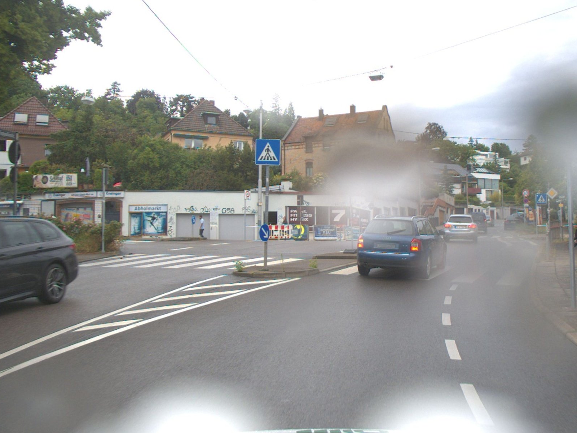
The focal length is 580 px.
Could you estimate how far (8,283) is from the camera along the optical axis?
914 cm

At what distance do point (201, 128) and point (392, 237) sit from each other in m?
50.9

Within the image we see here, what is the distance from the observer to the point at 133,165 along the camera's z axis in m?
47.4

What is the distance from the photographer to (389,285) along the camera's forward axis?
12.6 metres

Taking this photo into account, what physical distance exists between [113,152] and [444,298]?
41550 mm

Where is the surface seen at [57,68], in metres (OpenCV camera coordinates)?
(-7.31, -4.48, 18.72)

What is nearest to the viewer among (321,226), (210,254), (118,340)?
(118,340)

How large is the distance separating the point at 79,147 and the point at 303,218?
2240cm

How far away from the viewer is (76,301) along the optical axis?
34.1ft

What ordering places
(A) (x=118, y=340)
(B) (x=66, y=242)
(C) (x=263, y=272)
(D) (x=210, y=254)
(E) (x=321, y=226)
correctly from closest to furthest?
(A) (x=118, y=340), (B) (x=66, y=242), (C) (x=263, y=272), (D) (x=210, y=254), (E) (x=321, y=226)

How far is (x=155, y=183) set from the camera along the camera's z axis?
156 feet

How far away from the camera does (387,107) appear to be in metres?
73.6

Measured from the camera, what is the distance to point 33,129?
60.6m

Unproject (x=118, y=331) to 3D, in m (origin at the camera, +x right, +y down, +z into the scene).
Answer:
(-2.16, 1.38, 7.49)

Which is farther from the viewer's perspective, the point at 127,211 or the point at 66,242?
the point at 127,211

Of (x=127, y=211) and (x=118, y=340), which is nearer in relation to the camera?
(x=118, y=340)

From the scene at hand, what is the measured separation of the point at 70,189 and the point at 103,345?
130ft

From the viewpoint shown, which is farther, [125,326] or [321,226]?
[321,226]

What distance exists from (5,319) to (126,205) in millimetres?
34474

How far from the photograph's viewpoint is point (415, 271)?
1352 centimetres

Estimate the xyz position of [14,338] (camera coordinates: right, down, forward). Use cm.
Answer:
(-334, 141, 725)

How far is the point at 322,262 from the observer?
1699 cm

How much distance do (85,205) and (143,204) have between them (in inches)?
175
